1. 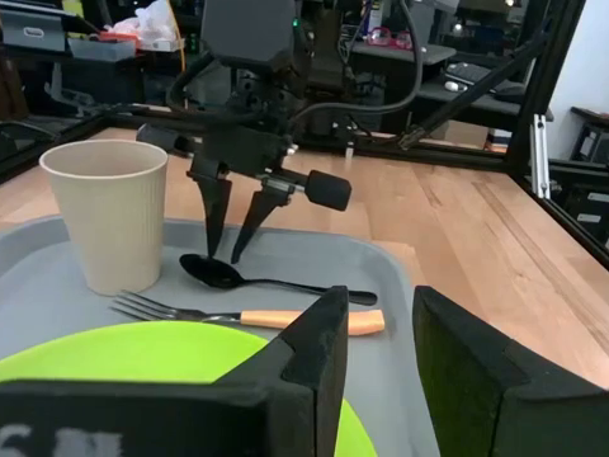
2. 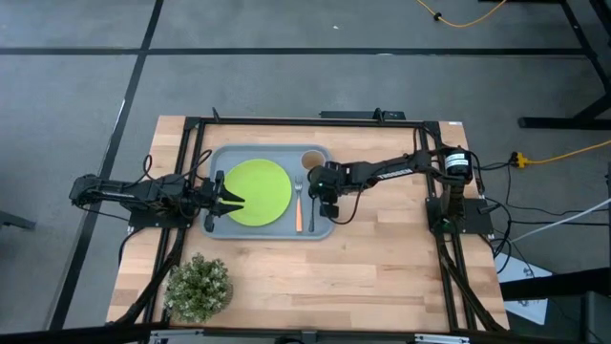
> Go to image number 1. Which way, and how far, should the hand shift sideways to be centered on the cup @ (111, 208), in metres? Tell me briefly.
Probably 0.168 meters to the left.
